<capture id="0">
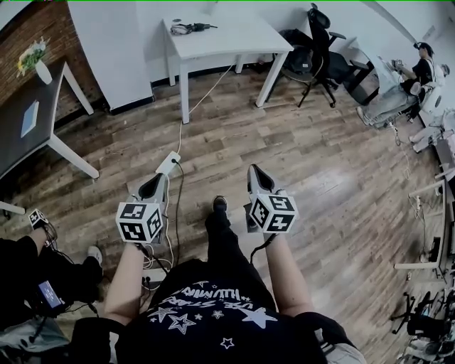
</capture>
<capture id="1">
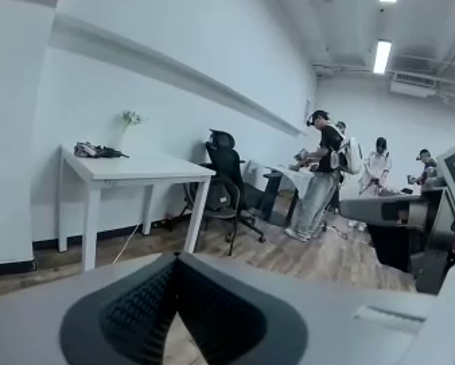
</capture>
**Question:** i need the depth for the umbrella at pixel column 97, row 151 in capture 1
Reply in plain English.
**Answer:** The range from the camera to the umbrella at pixel column 97, row 151 in capture 1 is 0.851 meters.

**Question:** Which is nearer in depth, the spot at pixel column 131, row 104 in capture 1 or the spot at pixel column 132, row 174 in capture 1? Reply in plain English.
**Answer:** The spot at pixel column 131, row 104 in capture 1 and the spot at pixel column 132, row 174 in capture 1 differ in depth, and the closer of them is the spot at pixel column 132, row 174 in capture 1.

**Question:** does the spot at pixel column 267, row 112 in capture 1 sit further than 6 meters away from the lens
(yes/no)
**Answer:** no

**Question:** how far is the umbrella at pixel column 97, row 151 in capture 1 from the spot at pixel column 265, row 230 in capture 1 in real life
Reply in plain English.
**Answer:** The distance separating the spot at pixel column 265, row 230 in capture 1 and the umbrella at pixel column 97, row 151 in capture 1 is roughly 2.214 meters.

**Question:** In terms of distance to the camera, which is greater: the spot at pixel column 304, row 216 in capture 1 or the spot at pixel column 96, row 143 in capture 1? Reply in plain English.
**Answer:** Seen from the camera, of the spot at pixel column 304, row 216 in capture 1 and the spot at pixel column 96, row 143 in capture 1 the further one is the spot at pixel column 304, row 216 in capture 1.

